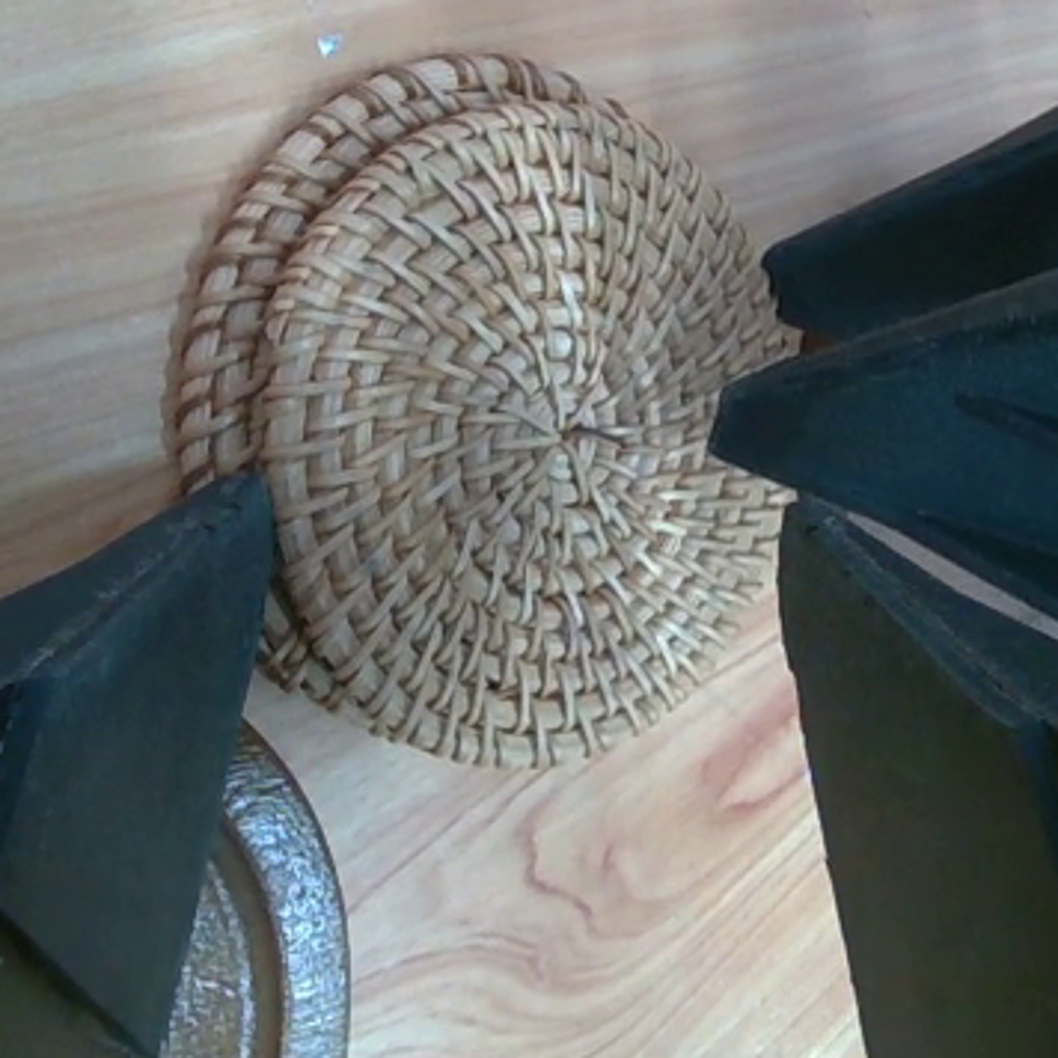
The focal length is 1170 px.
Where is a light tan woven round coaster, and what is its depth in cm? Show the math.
Location: (512, 325)
Opposite edges: (496, 761), (546, 106)
Span in the image = √((546 - 496)² + (761 - 106)²) = 657 px
Physical span ≈ 9.7 cm
Depth = focal length · physical span / span in the image = 1170 · 9.7 / 657 = 17.3 cm
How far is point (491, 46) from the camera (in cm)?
18.5
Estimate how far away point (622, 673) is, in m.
0.181
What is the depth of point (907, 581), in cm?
10.9
